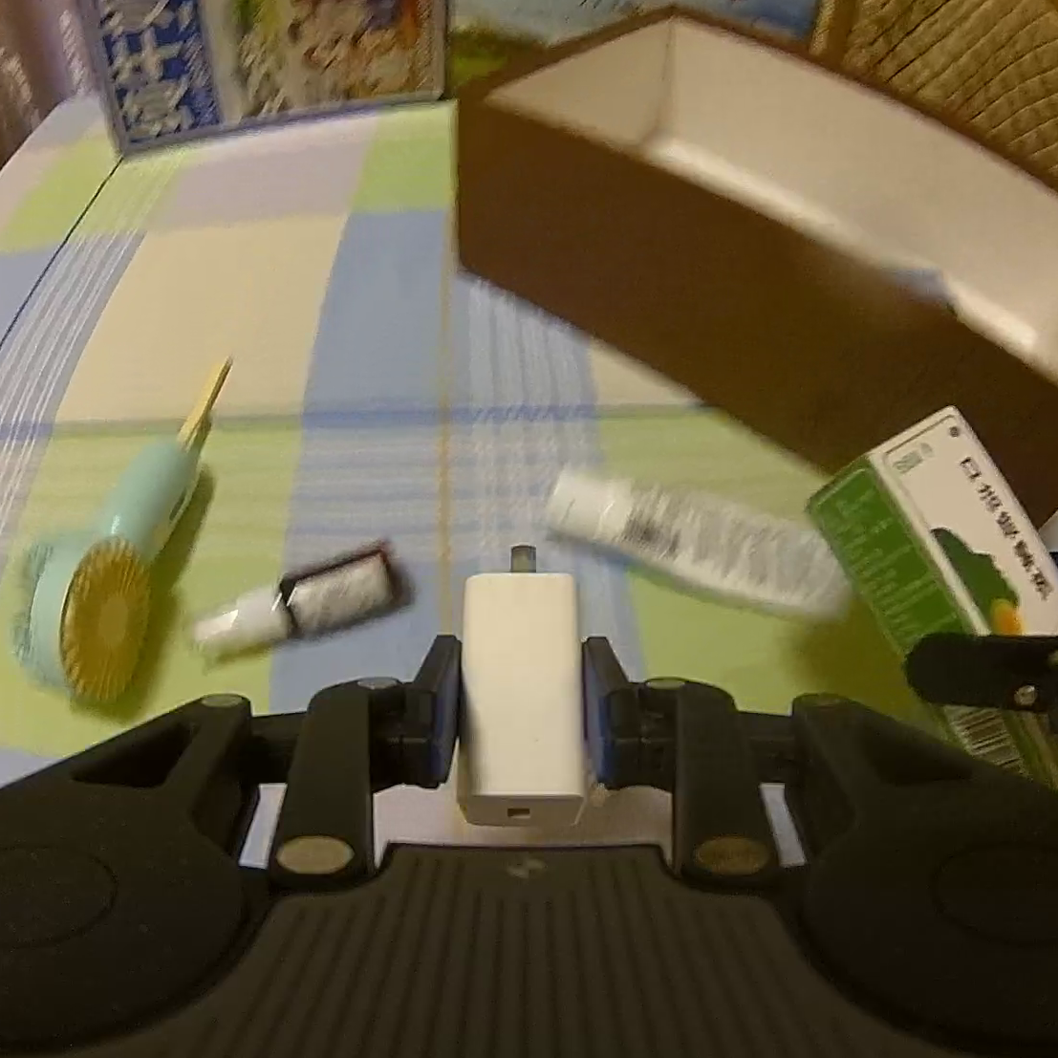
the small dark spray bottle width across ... 2.6 cm
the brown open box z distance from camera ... 29.4 cm
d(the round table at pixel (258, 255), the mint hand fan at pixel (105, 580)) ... 25.3 cm
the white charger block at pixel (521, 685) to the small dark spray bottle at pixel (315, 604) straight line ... 14.4 cm
